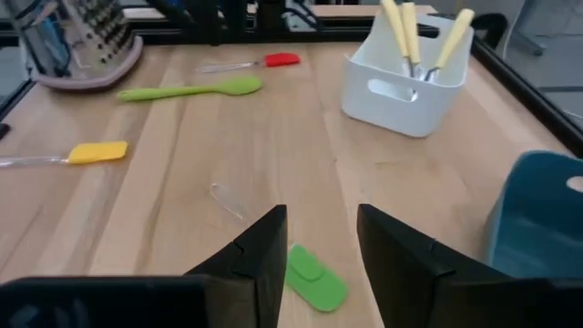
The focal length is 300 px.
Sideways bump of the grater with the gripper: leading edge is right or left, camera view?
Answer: left
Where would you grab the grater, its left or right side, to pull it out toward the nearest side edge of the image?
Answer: left
